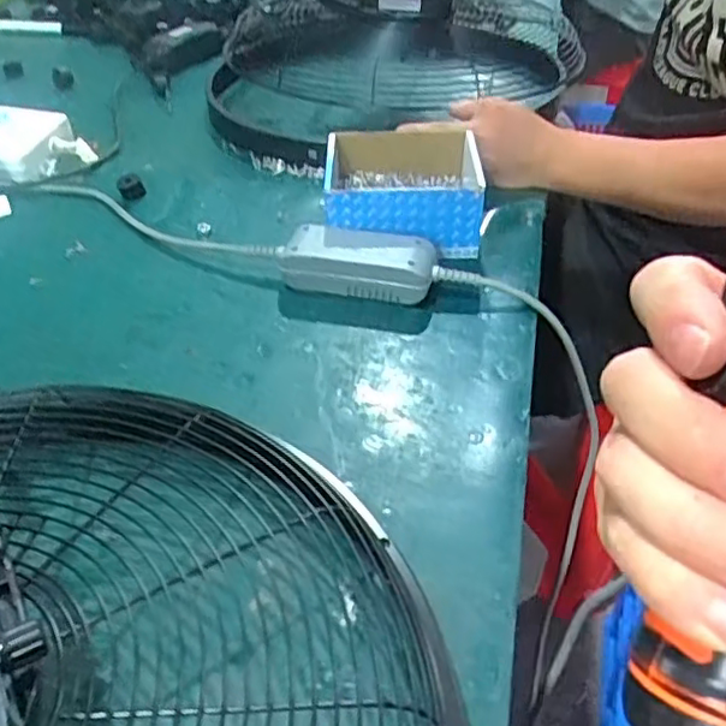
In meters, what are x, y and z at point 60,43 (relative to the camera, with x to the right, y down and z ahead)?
(-0.438, -0.462, 1.041)

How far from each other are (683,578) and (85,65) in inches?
40.57

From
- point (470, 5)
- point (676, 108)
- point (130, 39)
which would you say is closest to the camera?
point (676, 108)

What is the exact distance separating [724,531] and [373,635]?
24.4 centimetres

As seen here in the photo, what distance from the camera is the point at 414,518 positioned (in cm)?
43.1

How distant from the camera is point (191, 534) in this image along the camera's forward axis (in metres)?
0.41

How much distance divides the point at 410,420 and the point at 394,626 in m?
0.15

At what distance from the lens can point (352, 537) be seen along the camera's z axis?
415 millimetres

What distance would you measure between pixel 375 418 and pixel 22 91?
0.72 m

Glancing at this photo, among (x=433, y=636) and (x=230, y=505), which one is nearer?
(x=433, y=636)

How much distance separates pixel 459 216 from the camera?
586mm

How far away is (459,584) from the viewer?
398 millimetres

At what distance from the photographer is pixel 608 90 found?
159.2 centimetres

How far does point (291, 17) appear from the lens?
0.88m

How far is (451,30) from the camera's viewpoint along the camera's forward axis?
2.936 ft

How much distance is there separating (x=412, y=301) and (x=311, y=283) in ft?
0.28

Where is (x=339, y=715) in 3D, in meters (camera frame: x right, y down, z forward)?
(-0.011, 0.169, 0.344)

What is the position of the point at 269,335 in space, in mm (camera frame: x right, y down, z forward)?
(-72, -21, 557)

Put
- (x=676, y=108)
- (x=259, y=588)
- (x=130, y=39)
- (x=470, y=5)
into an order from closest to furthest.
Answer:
(x=259, y=588) → (x=676, y=108) → (x=470, y=5) → (x=130, y=39)

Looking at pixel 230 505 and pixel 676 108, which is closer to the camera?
pixel 230 505

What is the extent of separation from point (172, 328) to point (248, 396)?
0.10 m

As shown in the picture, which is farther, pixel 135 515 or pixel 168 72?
pixel 168 72

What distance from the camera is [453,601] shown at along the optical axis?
0.39 meters
